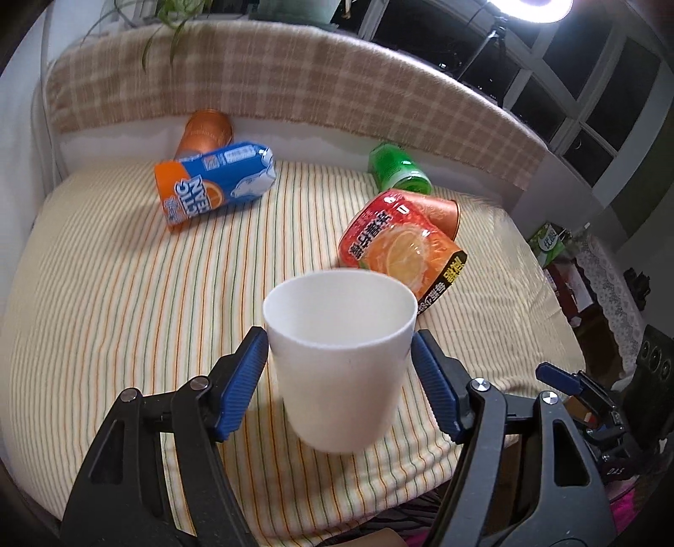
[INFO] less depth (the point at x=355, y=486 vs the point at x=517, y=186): The point at x=355, y=486.
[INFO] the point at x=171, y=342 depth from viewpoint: 17cm.
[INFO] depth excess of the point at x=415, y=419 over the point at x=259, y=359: 9cm.
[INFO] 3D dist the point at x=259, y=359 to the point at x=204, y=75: 32cm.
